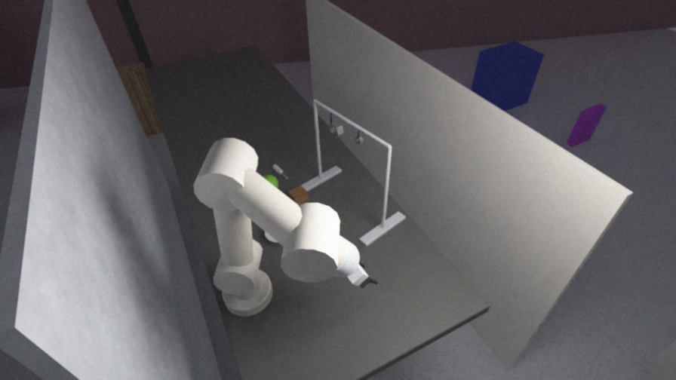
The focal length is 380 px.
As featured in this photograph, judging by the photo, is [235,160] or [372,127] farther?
[372,127]

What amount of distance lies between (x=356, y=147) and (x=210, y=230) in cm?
117.1

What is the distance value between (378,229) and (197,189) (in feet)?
1.898

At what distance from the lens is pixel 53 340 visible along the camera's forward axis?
37.1 cm

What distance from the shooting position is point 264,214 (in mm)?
626

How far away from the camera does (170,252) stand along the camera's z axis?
4.571 feet

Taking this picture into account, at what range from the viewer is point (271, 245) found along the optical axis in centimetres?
107.4

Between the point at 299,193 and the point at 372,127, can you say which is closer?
the point at 299,193

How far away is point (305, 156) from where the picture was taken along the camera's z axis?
4.477 feet

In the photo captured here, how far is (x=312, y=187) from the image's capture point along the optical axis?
4.053 ft

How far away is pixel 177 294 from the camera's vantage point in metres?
1.213

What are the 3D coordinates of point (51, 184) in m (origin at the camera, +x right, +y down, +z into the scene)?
(-0.381, -0.008, 0.510)

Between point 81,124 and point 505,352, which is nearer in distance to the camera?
point 81,124

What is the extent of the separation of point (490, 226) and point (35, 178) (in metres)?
1.243

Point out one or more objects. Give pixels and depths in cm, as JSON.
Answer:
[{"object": "block", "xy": [299, 195], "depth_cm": 117.1}]

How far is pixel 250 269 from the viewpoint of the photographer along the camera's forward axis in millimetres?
835

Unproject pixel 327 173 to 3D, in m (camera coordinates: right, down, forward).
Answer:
(-0.034, -0.057, 1.277)

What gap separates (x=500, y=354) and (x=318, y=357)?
3.328 feet
